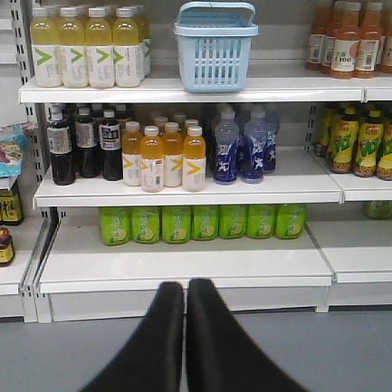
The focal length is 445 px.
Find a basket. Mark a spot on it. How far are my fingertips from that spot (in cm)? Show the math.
Where the fingertips would meet: at (184, 311), depth ≈ 12.0 cm
Basket: at (215, 53), depth ≈ 107.0 cm
Forward = object depth − fingertip depth = 107.0 − 12.0 = 95.0 cm
Right of the fingertips ≈ 7.8 cm
Down from the fingertips ≈ -38.4 cm
Straight-line distance = √(forward² + right² + down²) = √(95.0² + 7.8² + (-38.4)²) = 102.8 cm
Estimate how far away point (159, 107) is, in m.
1.37
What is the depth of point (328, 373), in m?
1.24
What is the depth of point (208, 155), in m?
1.42
